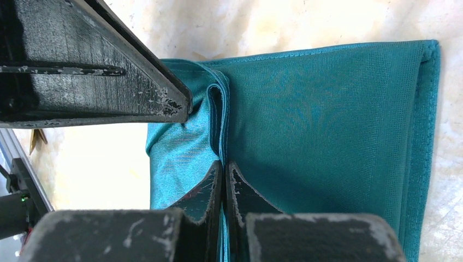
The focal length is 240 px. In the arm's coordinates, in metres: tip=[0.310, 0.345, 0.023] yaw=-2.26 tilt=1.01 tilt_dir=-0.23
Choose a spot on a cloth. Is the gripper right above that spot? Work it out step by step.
Cloth: at (317, 114)
Spot straight below the gripper: (228, 164)
Error right in the picture ≈ 0.056 m
Error up in the picture ≈ 0.029 m
Picture right, in the arm's axes = (cos(yaw), sin(yaw)) = (cos(-2.26), sin(-2.26)) = (-0.636, -0.772)
Picture up, in the arm's axes = (-sin(yaw), cos(yaw)) = (0.772, -0.636)
Move = error right · picture right + error up · picture up = 0.056 · (-0.636, -0.772) + 0.029 · (0.772, -0.636) = (-0.013, -0.062) m
Target = tip + move = (0.310, 0.345) + (-0.013, -0.062) = (0.297, 0.283) m
Length of the move = √((-0.013)² + (-0.062)²) = 0.063 m
Lined up (within 0.02 m)? 0.063 ≥ 0.02, so no
